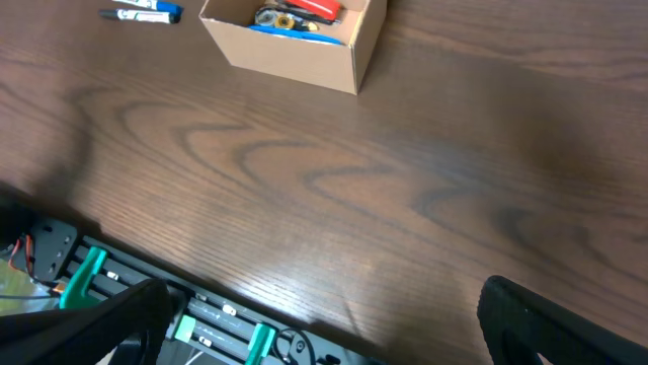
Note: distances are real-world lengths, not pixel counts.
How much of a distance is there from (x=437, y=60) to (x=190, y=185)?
0.36 meters

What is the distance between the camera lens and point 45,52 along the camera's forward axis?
1.763ft

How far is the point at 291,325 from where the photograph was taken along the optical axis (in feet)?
1.20

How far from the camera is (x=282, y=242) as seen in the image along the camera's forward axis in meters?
0.39

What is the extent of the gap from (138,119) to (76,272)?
0.714 ft

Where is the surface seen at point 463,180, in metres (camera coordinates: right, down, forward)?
(0.166, 0.000, 0.384)

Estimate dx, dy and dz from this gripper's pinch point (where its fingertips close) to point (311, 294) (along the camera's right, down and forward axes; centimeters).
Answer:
(-1.1, 9.4, 27.8)

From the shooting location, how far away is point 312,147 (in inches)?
16.63

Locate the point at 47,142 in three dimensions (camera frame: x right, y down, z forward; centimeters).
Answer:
(-41.0, -5.8, 48.6)

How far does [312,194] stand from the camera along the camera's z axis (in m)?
0.41

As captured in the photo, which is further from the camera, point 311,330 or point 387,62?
point 387,62

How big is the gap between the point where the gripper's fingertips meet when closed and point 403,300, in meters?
0.29

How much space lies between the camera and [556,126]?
0.39 m

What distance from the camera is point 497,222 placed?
1.199 ft

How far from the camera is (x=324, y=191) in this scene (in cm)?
40.4

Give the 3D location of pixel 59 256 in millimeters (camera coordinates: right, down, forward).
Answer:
(-320, 92, 398)

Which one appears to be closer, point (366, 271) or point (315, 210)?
point (366, 271)

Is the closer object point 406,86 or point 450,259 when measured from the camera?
point 450,259

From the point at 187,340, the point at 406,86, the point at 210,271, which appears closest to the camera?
the point at 187,340

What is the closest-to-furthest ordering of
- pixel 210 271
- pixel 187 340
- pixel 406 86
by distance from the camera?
pixel 187 340 < pixel 210 271 < pixel 406 86

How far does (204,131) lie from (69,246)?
21.7cm

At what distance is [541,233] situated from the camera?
35.6 cm

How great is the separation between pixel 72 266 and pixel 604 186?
633mm

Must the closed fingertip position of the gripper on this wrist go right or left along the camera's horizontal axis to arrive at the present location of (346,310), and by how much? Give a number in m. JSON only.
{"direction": "right", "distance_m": 0.029}

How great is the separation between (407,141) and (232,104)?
0.24m

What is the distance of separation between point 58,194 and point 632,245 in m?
0.71

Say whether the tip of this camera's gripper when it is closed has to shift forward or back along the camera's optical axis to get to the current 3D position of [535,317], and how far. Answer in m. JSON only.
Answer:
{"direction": "back", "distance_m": 0.025}
